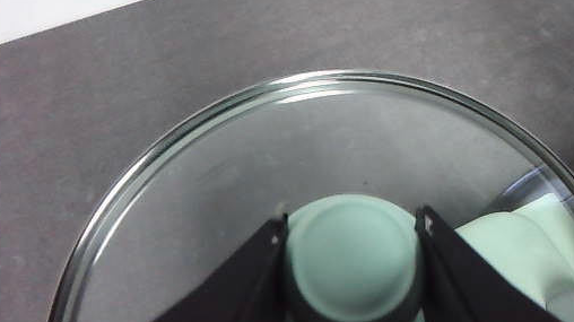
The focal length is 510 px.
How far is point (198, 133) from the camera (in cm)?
16.6
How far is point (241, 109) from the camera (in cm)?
17.1
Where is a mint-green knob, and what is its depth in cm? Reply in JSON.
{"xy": [353, 263], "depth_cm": 10.1}
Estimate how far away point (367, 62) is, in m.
0.502
